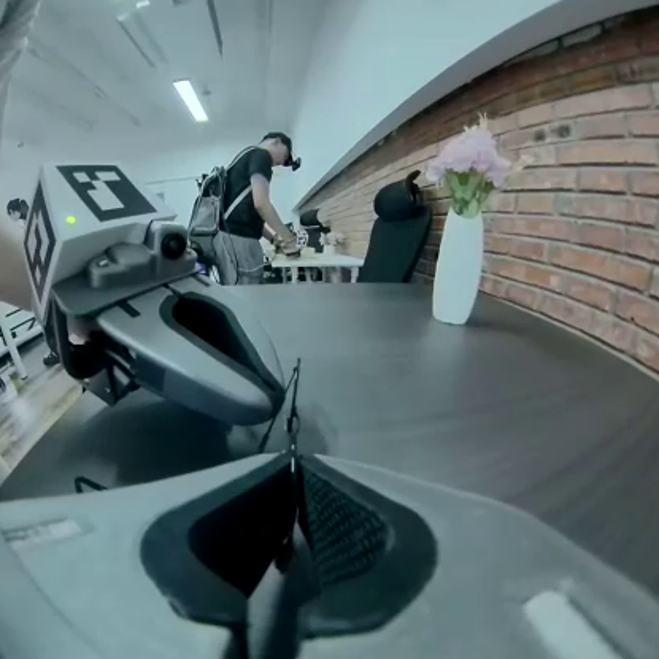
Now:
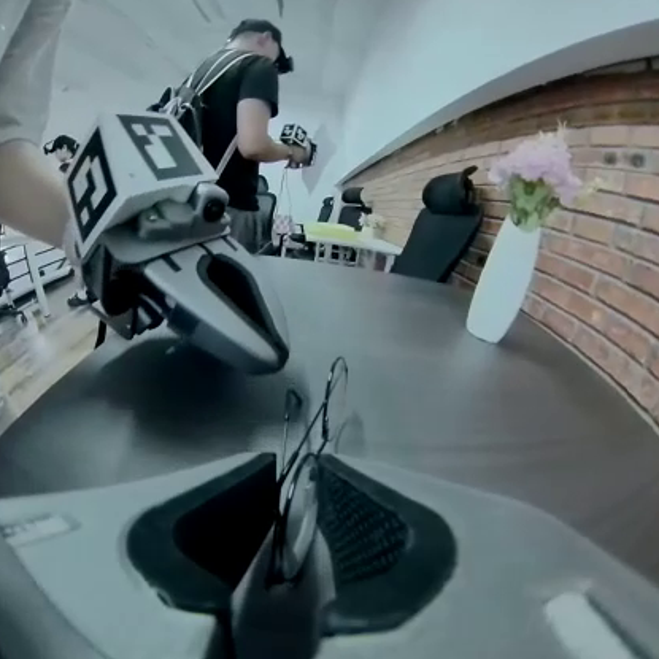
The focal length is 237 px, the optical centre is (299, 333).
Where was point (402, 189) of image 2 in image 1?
[355, 204]
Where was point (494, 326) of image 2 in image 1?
[458, 309]
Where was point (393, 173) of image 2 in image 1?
[344, 191]
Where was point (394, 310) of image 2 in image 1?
[364, 315]
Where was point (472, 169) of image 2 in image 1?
[415, 173]
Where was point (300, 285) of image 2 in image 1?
[270, 308]
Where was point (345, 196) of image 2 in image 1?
[302, 219]
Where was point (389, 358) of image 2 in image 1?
[367, 357]
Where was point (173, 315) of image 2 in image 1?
moved
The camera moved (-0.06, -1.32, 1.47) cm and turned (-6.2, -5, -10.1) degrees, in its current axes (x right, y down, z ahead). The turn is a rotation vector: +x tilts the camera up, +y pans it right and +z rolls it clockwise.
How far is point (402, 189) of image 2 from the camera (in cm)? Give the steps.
Same point in image 1: (355, 204)
Lens distortion: too large to triangulate
Depth by eye ≈ 145.9 cm
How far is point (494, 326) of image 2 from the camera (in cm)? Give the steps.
Same point in image 1: (458, 309)
Lens distortion: too large to triangulate
Depth by eye ≈ 31.8 cm
